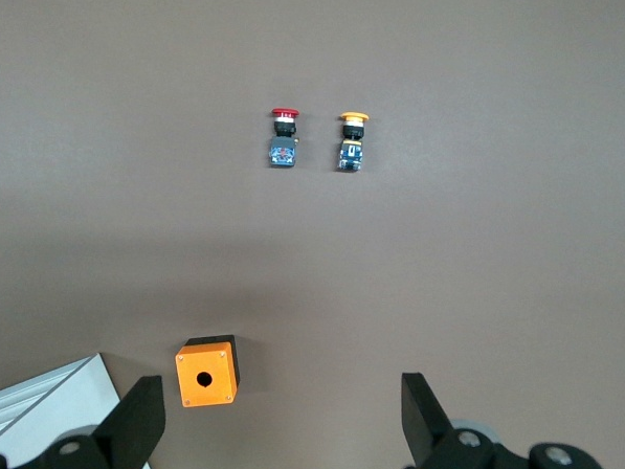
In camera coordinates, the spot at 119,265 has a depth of 604 mm.
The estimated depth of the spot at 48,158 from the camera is 585 mm.
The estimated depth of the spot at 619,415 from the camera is 632 mm.
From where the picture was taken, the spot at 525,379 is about 626 mm away.
